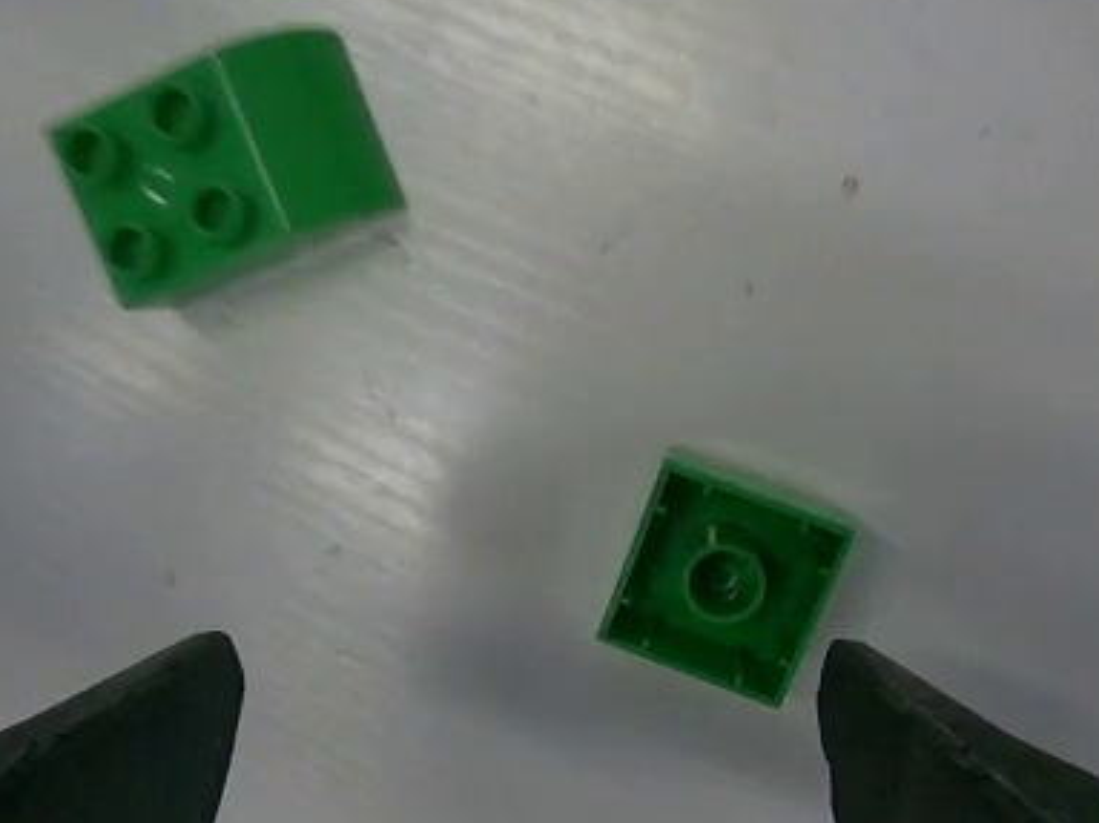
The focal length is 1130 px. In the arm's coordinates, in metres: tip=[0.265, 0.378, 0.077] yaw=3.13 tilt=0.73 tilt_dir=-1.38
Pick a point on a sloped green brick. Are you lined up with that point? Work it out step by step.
Sloped green brick: at (222, 164)
Where the gripper would land if lowered vertically: (593, 577)
Offset right in the picture ≈ -0.056 m
Offset up in the picture ≈ 0.069 m
Picture right, in the arm's axes = (cos(yaw), sin(yaw)) = (cos(3.13), sin(3.13)) = (-1.000, 0.012)
Picture up, in the arm's axes = (-sin(yaw), cos(yaw)) = (-0.012, -1.000)
Move = offset right × picture right + offset up × picture up = -0.056 × (-1.000, 0.012) + 0.069 × (-0.012, -1.000) = (0.055, -0.070) m
Target = tip + move = (0.265, 0.378) + (0.055, -0.070) = (0.320, 0.308) m
Length of the move = √(0.055² + (-0.070)²) = 0.089 m
Lined up (within 0.02 m)? 0.089 ≥ 0.02, so no
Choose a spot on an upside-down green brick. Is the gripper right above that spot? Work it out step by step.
Upside-down green brick: at (727, 577)
Where the gripper would land if lowered vertically: (593, 577)
Offset right in the picture ≈ 0.025 m
Offset up in the picture ≈ 0.003 m
Picture right, in the arm's axes = (cos(yaw), sin(yaw)) = (cos(3.13), sin(3.13)) = (-1.000, 0.012)
Picture up, in the arm's axes = (-sin(yaw), cos(yaw)) = (-0.012, -1.000)
Move = offset right × picture right + offset up × picture up = 0.025 × (-1.000, 0.012) + 0.003 × (-0.012, -1.000) = (-0.025, -0.003) m
Target = tip + move = (0.265, 0.378) + (-0.025, -0.003) = (0.240, 0.375) m
Length of the move = √((-0.025)² + (-0.003)²) = 0.025 m
Lined up (within 0.02 m)? 0.025 ≥ 0.02, so no
